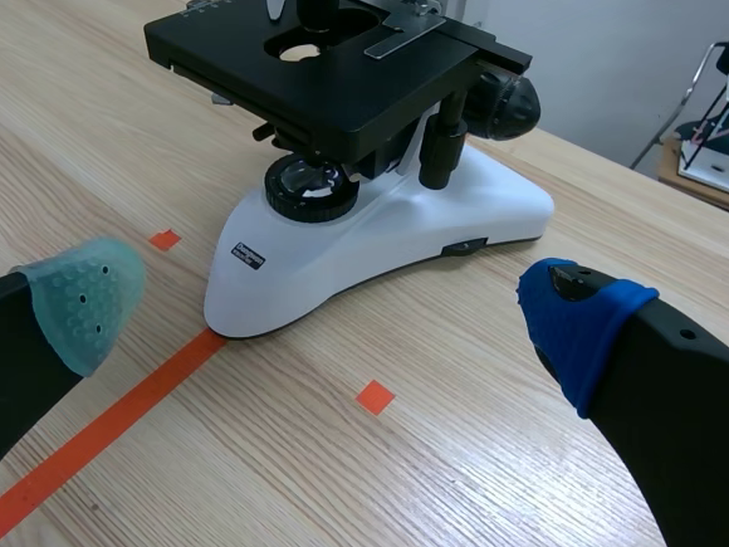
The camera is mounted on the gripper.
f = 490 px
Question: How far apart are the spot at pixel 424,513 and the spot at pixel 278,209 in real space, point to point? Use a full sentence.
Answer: The 3D distance between the spot at pixel 424,513 and the spot at pixel 278,209 comes to 0.209 m.

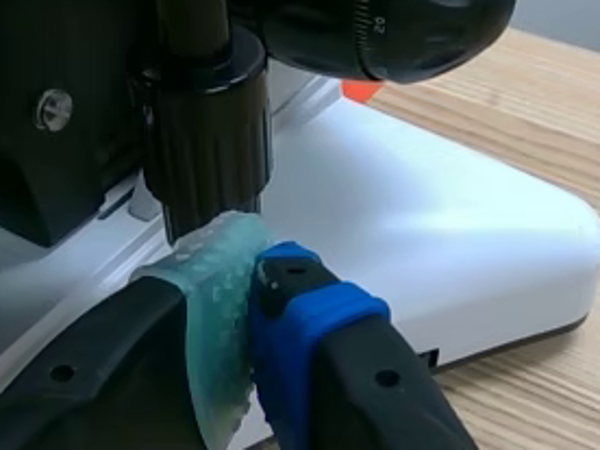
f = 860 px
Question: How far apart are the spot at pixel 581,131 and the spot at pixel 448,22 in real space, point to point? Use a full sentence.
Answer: The 3D distance between the spot at pixel 581,131 and the spot at pixel 448,22 comes to 0.197 m.

